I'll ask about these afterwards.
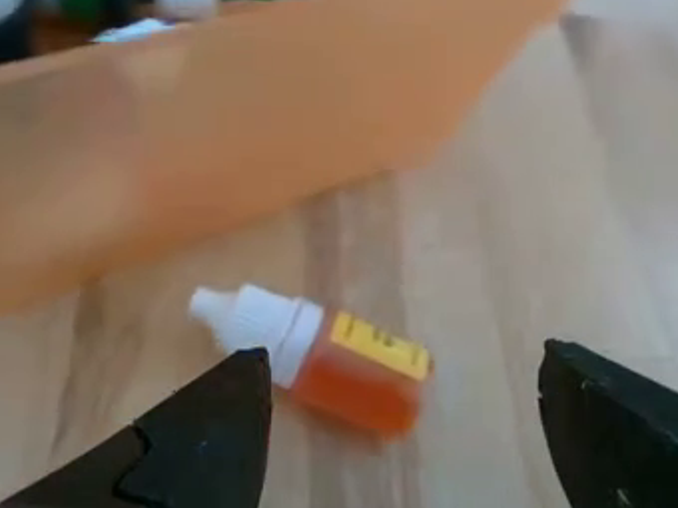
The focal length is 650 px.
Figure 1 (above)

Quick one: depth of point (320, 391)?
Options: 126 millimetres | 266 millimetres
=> 126 millimetres
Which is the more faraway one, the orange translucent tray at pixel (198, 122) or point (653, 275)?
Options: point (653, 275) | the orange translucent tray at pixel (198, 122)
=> point (653, 275)
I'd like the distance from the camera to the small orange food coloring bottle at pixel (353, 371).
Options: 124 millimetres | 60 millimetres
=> 124 millimetres
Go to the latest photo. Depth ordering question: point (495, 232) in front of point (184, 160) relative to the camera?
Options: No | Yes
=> No
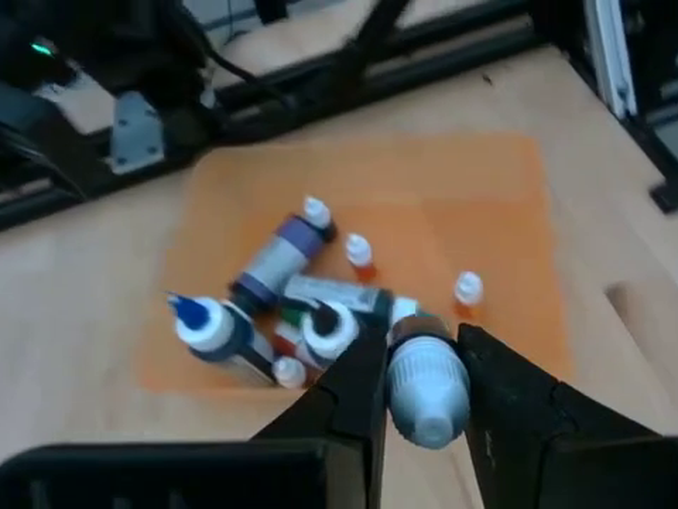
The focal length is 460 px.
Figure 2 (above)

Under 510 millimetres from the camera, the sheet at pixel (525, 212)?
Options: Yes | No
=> Yes
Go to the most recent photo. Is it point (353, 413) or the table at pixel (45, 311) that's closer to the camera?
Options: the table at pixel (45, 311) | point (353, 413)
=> point (353, 413)
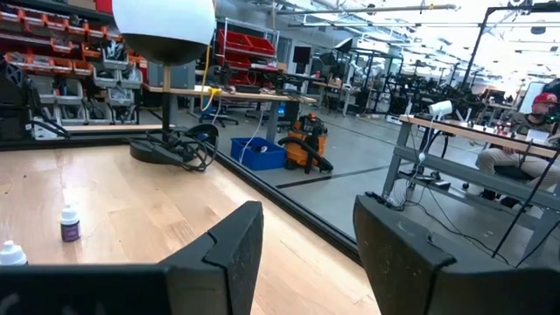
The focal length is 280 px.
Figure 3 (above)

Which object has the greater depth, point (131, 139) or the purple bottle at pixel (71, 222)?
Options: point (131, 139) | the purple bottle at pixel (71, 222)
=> point (131, 139)
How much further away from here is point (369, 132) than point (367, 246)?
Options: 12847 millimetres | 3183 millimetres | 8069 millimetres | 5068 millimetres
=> 5068 millimetres
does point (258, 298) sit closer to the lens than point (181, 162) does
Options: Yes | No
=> Yes
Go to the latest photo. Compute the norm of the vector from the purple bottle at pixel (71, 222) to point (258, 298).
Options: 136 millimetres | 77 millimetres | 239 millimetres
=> 239 millimetres
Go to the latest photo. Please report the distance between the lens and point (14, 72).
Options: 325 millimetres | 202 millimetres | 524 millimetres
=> 524 millimetres
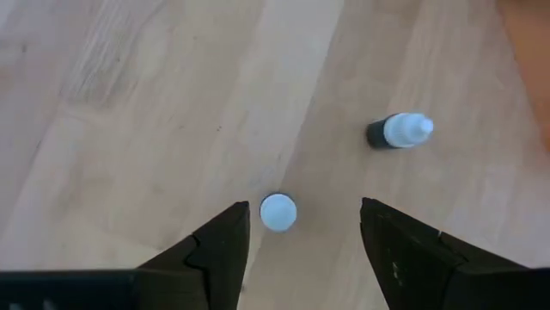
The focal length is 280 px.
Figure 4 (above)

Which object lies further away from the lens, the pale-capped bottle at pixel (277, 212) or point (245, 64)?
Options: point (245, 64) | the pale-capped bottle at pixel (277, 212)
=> point (245, 64)
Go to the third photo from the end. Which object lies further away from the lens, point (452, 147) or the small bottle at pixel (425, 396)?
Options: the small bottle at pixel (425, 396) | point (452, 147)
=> point (452, 147)
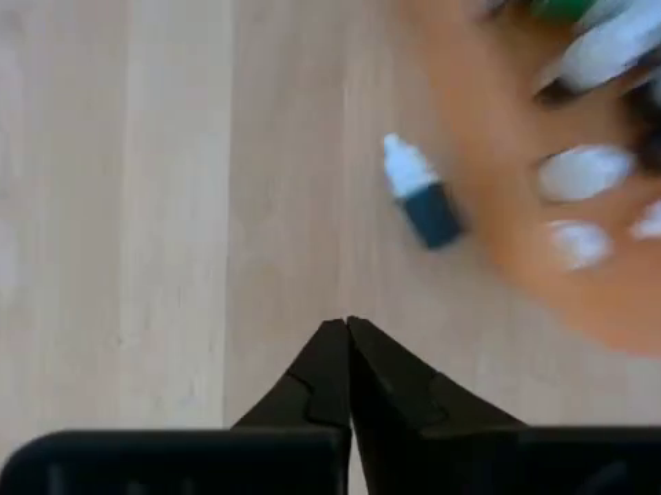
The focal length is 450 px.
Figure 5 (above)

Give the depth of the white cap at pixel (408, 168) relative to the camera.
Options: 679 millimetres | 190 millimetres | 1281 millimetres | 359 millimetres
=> 190 millimetres
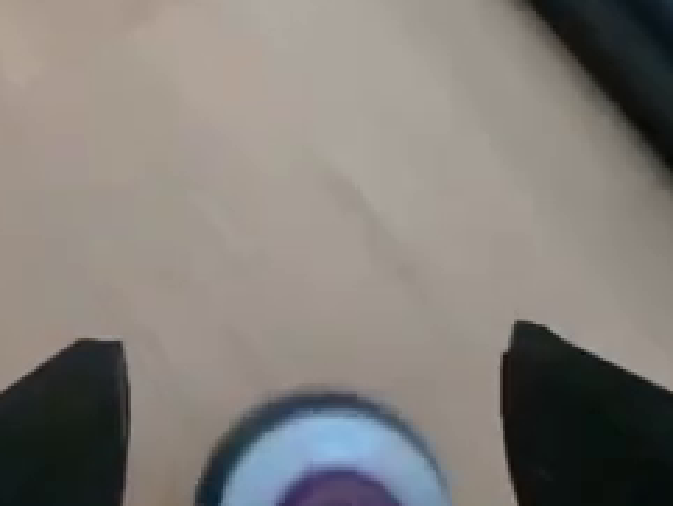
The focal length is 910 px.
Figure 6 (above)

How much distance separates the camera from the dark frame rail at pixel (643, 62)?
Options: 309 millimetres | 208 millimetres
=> 208 millimetres
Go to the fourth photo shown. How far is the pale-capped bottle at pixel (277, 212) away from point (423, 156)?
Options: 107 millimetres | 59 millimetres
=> 107 millimetres
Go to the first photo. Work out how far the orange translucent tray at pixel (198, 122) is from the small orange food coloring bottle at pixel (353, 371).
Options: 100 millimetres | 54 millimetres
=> 54 millimetres
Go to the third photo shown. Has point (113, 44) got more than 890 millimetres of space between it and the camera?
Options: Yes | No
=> Yes
